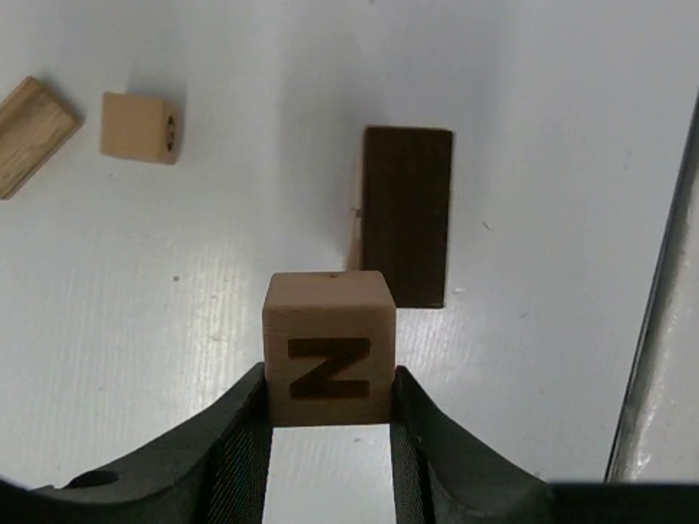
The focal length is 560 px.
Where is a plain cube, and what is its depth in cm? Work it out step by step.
Position in the image: (138, 122)
Edges: (136, 159), (143, 96)
Size in pixels = sqrt((143 - 136)**2 + (159 - 96)**2) = 63 px
True size ~ 3.0 cm
Depth = focal length * true size / size in pixels = 560 * 3.0 / 63 = 26.7 cm
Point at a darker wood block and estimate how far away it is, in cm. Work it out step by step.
Position in the image: (406, 169)
Edges: (399, 307), (408, 128)
Size in pixels = sqrt((408 - 399)**2 + (307 - 128)**2) = 179 px
True size ~ 5.9 cm
Depth = focal length * true size / size in pixels = 560 * 5.9 / 179 = 18.5 cm
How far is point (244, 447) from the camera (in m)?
0.103
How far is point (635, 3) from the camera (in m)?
0.308
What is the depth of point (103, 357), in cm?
31.9
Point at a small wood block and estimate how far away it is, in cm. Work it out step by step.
Position in the image: (330, 322)
Edges: (265, 350), (394, 346)
Size in pixels = sqrt((394 - 265)**2 + (350 - 346)**2) = 129 px
True size ~ 2.9 cm
Depth = focal length * true size / size in pixels = 560 * 2.9 / 129 = 12.6 cm
